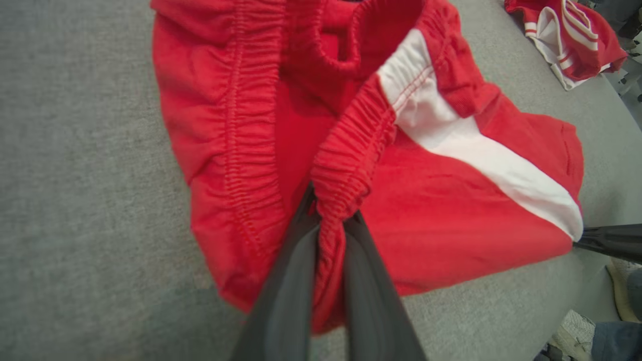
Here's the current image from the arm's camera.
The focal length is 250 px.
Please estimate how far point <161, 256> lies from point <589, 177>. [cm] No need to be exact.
I get 35 centimetres.
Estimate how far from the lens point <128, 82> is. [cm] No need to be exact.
Point <128, 82> sits about 11 centimetres away.
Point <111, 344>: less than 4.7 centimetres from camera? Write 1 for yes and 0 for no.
0
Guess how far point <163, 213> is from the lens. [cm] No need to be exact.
Close to 9 centimetres.
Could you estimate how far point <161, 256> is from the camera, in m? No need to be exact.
I'd say 0.09 metres.
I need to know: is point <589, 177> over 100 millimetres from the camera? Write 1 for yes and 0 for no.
1
